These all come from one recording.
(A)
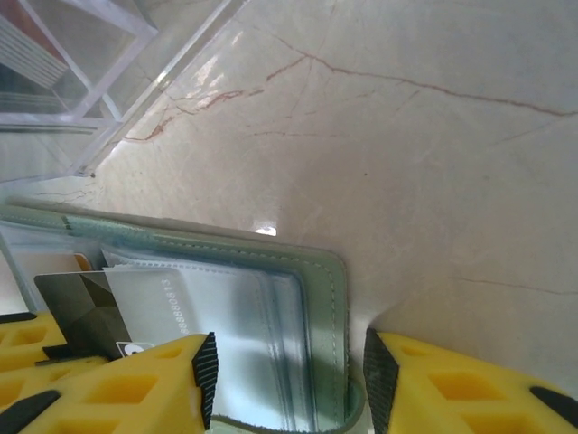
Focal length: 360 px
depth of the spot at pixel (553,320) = 7 centimeters
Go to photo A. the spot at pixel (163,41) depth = 8 centimeters
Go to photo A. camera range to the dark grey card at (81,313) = 12 centimeters
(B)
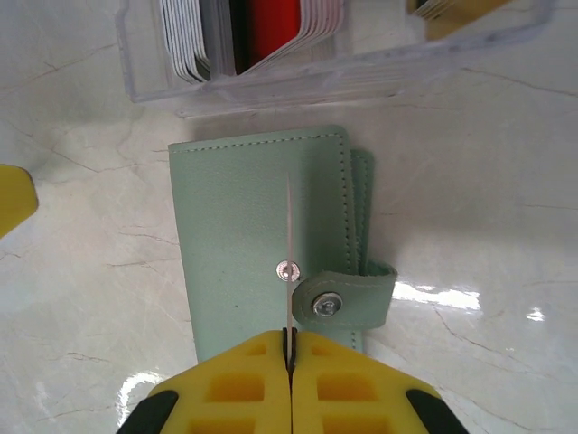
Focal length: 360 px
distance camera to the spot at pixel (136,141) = 16 centimeters
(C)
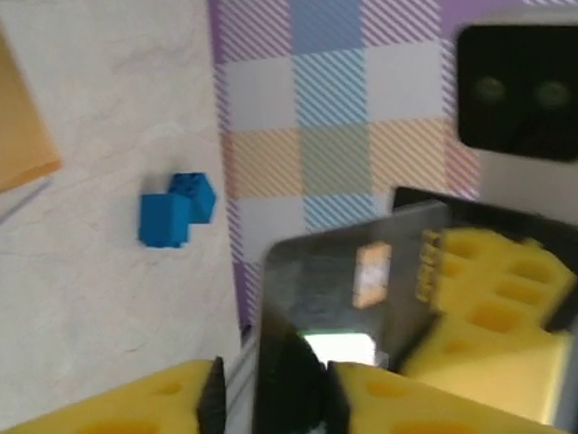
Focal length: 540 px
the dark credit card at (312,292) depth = 9 centimeters
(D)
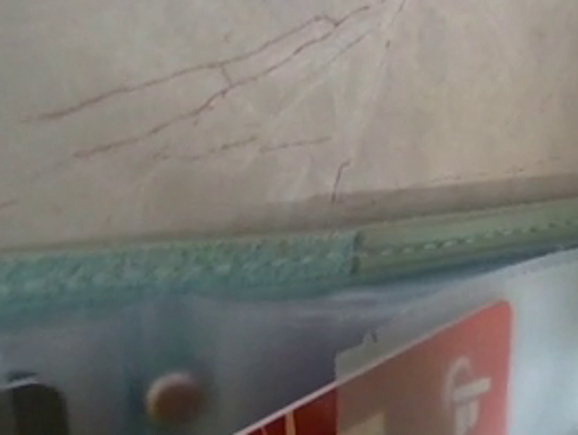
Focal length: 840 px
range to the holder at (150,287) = 9 centimeters
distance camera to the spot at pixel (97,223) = 8 centimeters
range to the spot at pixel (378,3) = 9 centimeters
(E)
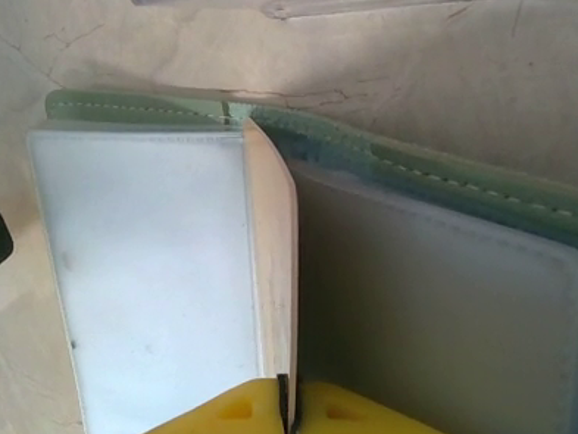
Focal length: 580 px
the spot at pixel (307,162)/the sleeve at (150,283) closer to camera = The spot at pixel (307,162)
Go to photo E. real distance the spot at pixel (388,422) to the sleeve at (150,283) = 8 centimeters
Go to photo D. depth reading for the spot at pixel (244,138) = 9 centimeters
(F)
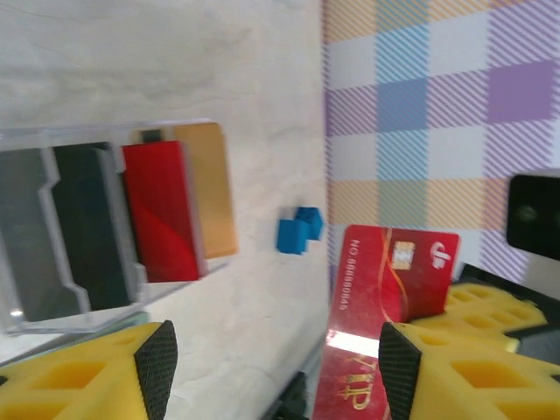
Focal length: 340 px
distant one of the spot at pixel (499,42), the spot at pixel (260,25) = The spot at pixel (499,42)
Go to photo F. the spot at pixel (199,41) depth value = 31 centimeters
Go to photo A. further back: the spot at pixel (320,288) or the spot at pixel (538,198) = The spot at pixel (320,288)
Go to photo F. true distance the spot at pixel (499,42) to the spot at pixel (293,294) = 51 centimeters
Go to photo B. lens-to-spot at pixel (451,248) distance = 13 centimeters
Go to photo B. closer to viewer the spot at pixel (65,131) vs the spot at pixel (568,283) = The spot at pixel (568,283)
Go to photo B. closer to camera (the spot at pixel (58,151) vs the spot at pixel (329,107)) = The spot at pixel (329,107)
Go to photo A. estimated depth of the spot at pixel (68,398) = 6 centimeters
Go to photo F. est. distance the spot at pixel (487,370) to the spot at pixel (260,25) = 42 centimeters
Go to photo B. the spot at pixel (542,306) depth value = 12 centimeters
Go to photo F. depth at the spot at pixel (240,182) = 37 centimeters
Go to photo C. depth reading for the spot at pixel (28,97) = 22 centimeters
